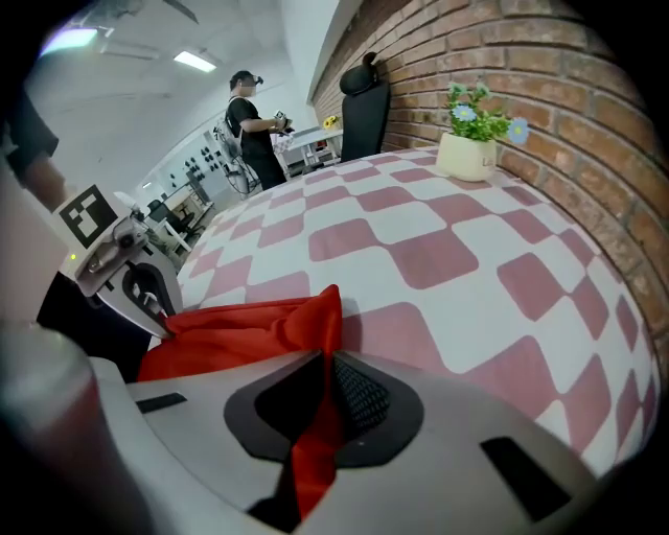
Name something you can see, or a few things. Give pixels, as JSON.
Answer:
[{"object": "black chair", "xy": [364, 105]}, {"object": "person", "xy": [251, 115]}]

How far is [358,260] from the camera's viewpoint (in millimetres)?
174

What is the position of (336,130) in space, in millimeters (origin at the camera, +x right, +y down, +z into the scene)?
(58, -1432, 1245)

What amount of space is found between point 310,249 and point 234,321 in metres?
0.130

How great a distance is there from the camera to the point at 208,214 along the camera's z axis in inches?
138.61

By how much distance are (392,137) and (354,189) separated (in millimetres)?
705

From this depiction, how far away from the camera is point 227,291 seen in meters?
0.208

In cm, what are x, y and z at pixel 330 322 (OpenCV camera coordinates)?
(0.1, 4.0, 12.7)

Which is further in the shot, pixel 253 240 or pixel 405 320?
pixel 253 240

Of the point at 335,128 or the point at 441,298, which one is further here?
the point at 335,128

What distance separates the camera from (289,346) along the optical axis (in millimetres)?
126

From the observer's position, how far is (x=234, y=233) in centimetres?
32.2

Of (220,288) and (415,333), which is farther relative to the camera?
(220,288)

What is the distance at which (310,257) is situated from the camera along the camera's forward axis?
198 mm

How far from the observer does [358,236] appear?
19.8cm

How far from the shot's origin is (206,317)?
0.172 metres

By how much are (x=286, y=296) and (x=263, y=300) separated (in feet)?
0.102

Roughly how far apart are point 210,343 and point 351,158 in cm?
102.7
